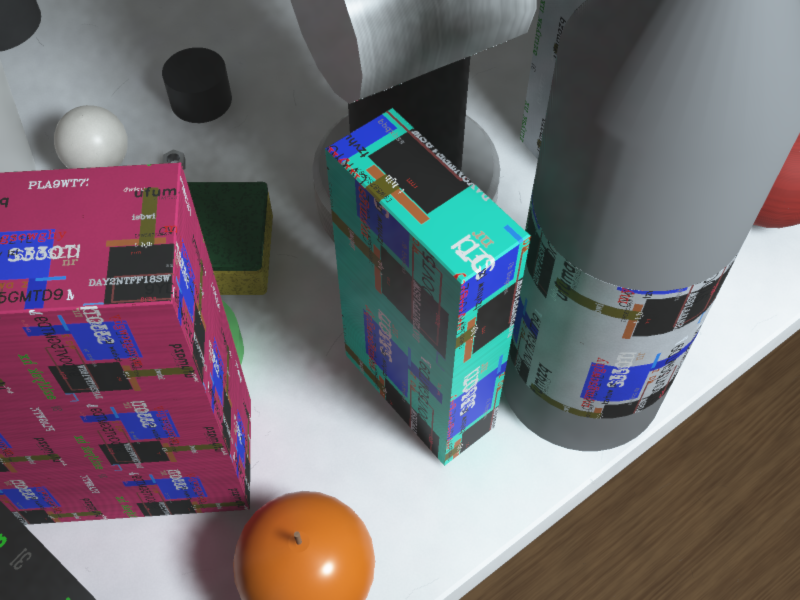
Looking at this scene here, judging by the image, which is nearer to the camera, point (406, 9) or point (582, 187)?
point (582, 187)

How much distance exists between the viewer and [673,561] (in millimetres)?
1353

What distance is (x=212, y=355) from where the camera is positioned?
0.41 metres

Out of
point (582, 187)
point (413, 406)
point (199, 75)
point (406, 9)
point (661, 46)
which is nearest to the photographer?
point (661, 46)

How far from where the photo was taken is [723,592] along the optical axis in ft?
4.36

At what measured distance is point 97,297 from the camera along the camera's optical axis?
32.8 centimetres

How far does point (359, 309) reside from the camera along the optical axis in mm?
476

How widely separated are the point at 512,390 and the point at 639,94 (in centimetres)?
23.0

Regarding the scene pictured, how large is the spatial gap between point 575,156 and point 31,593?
230 millimetres

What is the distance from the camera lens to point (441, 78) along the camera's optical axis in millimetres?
474

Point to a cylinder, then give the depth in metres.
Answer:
(197, 85), 0.612 metres

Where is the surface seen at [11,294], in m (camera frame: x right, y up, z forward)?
(-0.130, 0.002, 0.329)

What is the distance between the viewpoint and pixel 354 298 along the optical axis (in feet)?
1.55

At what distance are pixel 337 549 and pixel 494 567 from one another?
0.354 ft

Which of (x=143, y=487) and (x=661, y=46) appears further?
(x=143, y=487)

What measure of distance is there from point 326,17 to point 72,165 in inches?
8.68

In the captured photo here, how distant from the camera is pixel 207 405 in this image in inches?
15.47

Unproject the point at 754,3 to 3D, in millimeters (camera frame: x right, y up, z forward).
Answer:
(105, 87, 290)
